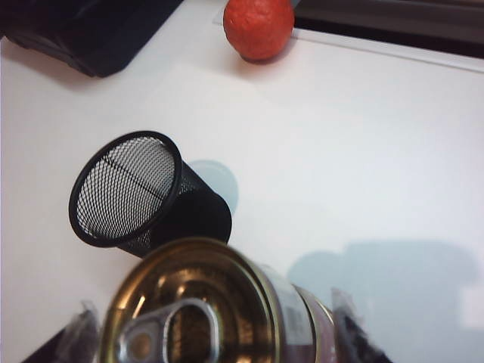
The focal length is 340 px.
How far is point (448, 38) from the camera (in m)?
0.32
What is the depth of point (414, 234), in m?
0.25
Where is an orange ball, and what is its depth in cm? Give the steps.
Pixel: (258, 26)
Endpoints: (224, 30), (291, 30)
Apparent size = 291 - 224 = 67 px
Real size ≈ 6.9 cm
Depth = focal length × real size / apparent size = 340 × 6.9 / 67 = 35.0 cm
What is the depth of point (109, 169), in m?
0.27
